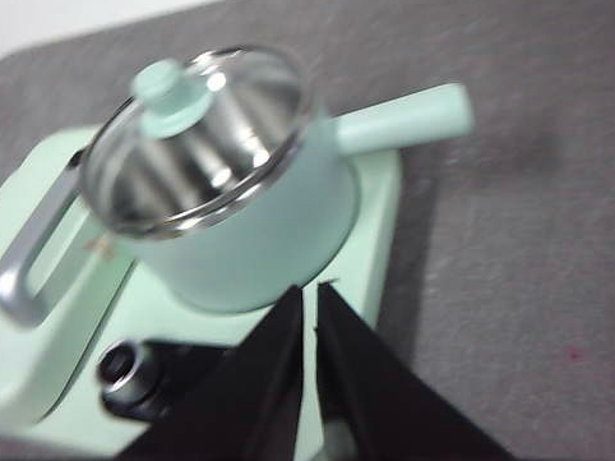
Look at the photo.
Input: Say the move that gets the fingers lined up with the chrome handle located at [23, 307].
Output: left by 0.177 m, down by 0.140 m
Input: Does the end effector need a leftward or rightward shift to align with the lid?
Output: left
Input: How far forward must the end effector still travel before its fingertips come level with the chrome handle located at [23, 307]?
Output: 0.200 m
